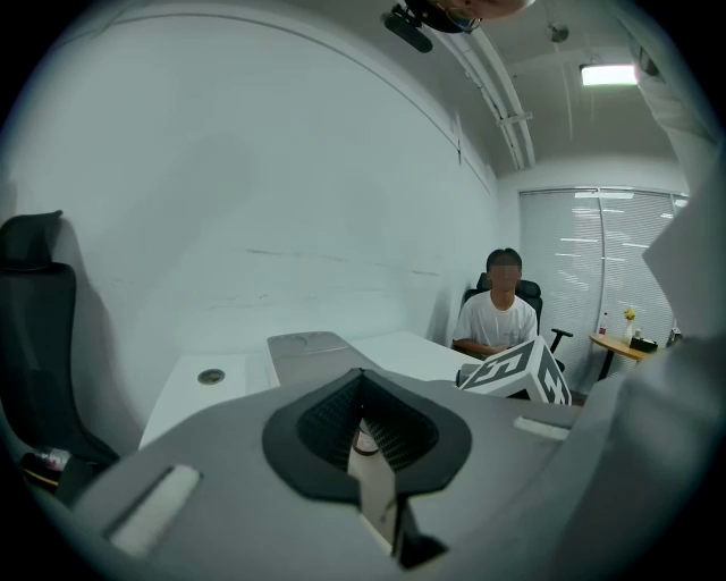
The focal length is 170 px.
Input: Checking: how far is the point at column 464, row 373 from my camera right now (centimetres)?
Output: 13.5
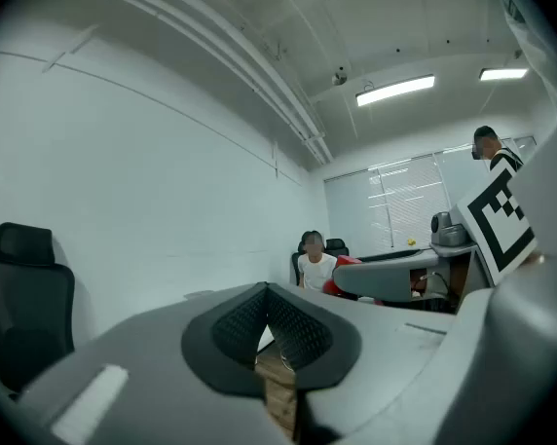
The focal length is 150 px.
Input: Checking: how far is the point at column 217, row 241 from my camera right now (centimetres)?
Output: 106.5
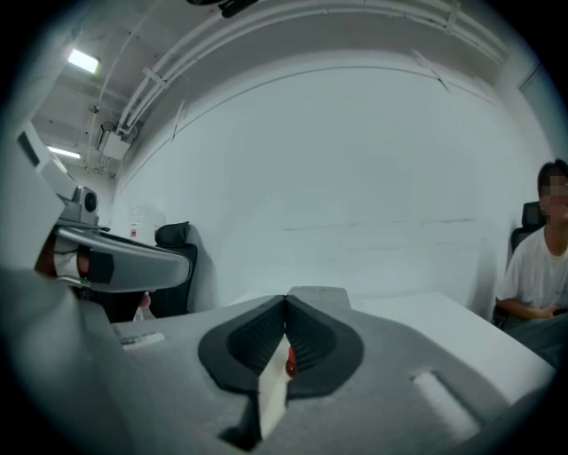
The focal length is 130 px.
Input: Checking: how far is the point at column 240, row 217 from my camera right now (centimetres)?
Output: 68.4
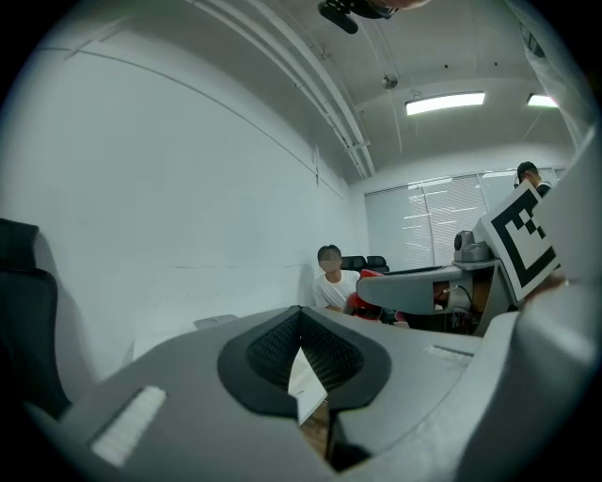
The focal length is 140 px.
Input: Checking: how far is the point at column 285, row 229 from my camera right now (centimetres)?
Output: 113.1
